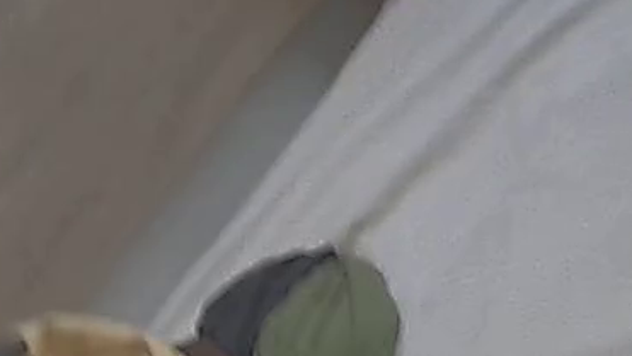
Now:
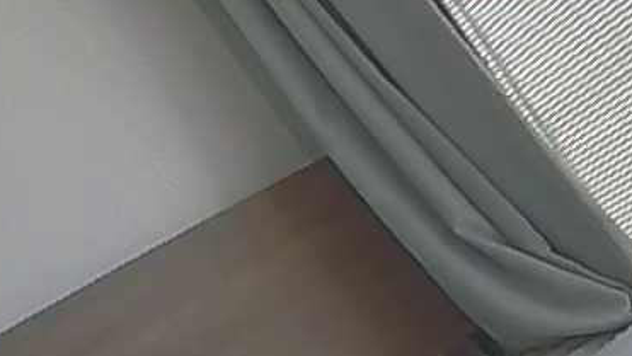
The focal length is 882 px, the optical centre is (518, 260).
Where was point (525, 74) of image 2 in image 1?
out of view
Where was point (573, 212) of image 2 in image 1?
out of view
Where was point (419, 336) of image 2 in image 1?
out of view
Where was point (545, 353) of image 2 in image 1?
out of view
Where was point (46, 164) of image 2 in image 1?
out of view
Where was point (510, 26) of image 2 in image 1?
out of view
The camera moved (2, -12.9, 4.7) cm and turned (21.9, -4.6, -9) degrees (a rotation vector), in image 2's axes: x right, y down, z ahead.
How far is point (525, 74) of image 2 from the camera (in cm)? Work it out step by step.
Match in image 1: out of view, so can't triangulate
Estimated depth ~ 137.5 cm
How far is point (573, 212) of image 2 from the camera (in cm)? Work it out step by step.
Match in image 1: out of view, so can't triangulate
Estimated depth ~ 132.5 cm
